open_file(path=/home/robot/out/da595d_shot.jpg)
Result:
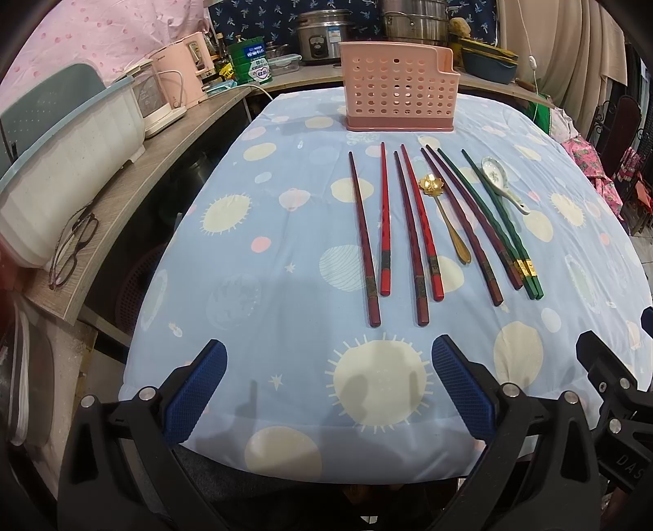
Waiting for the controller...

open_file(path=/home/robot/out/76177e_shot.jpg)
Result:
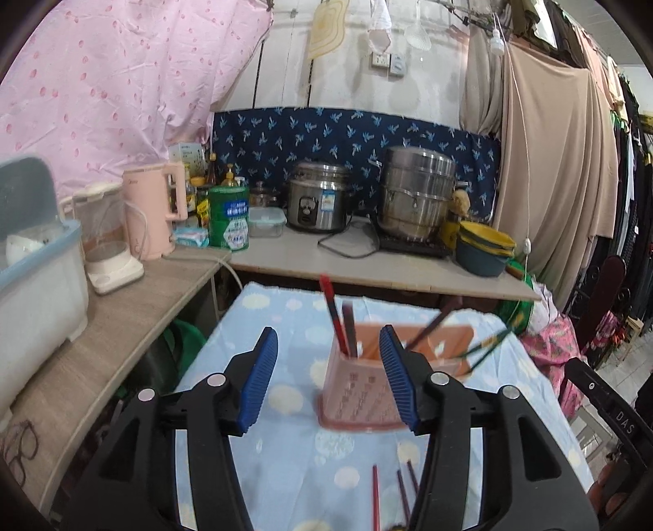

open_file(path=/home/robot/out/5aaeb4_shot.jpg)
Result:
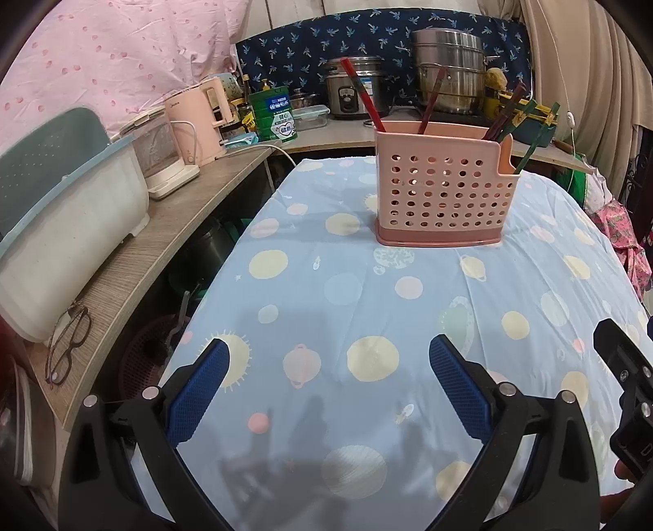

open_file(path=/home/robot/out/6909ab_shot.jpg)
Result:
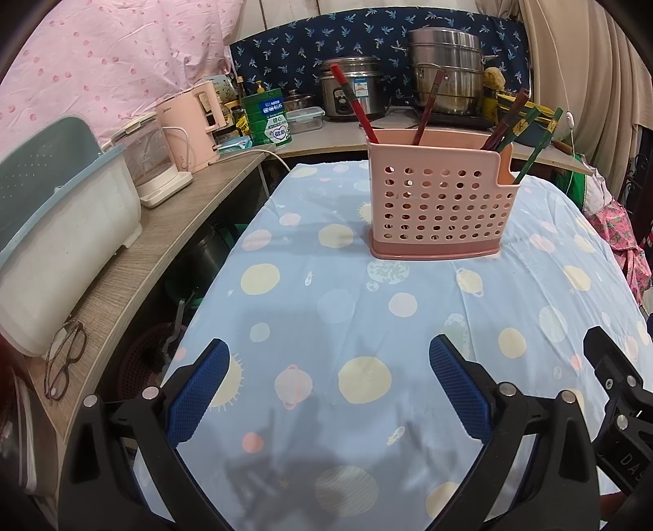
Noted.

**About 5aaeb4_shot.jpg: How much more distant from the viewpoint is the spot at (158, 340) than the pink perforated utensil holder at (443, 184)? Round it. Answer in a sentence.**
The spot at (158, 340) sits 29 cm further back.

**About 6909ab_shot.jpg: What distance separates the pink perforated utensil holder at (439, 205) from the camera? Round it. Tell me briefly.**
About 24 cm from the camera.

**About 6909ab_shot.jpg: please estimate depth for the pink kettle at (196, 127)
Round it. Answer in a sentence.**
The camera is 54 cm from the pink kettle at (196, 127).

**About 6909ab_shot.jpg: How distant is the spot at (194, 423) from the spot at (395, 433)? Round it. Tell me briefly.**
Estimated: 16 cm.

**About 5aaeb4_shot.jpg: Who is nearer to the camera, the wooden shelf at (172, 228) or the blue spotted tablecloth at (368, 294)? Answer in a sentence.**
The blue spotted tablecloth is nearer the lens.

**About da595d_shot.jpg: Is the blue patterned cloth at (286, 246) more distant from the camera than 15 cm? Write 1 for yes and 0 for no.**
1

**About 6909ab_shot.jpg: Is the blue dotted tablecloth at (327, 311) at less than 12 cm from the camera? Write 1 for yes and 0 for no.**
0

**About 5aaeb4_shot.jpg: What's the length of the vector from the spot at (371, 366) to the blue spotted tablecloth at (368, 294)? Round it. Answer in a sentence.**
It comes to 8 cm.

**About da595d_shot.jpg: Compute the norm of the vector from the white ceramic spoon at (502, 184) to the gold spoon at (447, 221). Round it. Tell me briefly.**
~12 cm

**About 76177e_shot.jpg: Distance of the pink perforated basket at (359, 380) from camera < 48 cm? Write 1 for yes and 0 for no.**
1

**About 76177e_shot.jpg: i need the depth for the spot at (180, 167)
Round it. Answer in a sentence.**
It's about 51 cm away.

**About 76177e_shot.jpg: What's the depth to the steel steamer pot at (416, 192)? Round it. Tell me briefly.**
76 cm.

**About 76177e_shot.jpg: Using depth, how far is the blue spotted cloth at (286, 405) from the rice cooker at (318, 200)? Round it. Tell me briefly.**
Close to 70 cm.

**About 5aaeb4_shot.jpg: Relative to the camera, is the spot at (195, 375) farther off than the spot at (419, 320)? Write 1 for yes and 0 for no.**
0

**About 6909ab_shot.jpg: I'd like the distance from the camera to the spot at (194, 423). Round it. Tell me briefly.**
About 7 cm from the camera.

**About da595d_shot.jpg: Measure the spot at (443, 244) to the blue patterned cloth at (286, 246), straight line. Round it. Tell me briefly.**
roughly 14 cm

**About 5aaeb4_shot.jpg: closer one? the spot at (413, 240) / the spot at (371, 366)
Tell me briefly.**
the spot at (371, 366)

